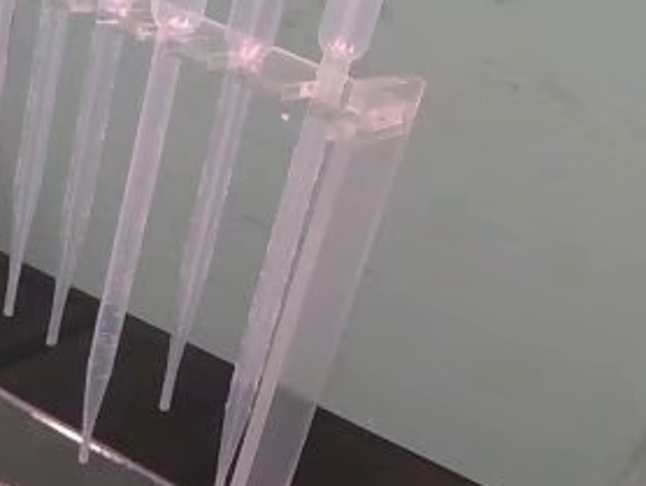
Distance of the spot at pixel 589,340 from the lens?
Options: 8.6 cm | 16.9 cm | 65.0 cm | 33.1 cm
65.0 cm

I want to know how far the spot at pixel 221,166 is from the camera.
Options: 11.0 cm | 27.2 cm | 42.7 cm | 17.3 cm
27.2 cm

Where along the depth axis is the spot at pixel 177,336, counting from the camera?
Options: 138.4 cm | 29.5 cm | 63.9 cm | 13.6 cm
29.5 cm

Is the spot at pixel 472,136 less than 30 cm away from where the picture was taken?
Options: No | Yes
No

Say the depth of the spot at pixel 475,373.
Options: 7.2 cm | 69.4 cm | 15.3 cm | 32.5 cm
69.4 cm

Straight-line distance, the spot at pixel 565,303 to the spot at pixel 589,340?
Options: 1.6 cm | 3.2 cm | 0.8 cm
3.2 cm

